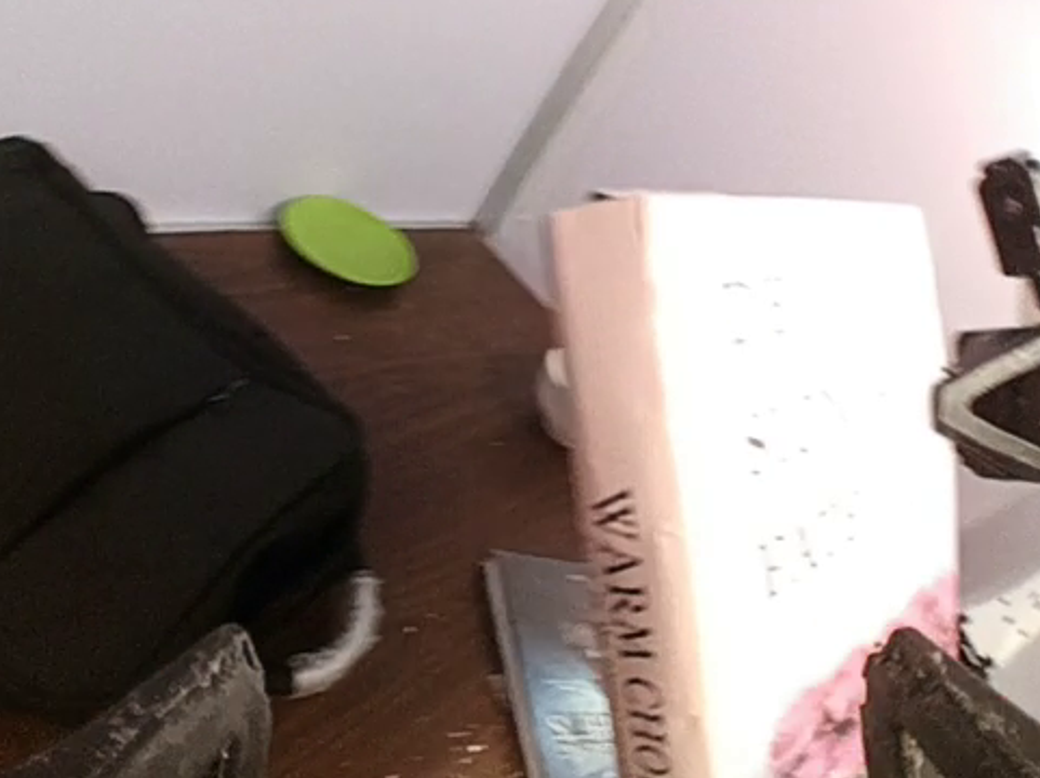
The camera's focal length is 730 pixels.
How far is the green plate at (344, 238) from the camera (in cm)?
78.8
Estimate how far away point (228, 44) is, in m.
0.57
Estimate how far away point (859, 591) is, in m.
0.19
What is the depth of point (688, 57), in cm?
85.6
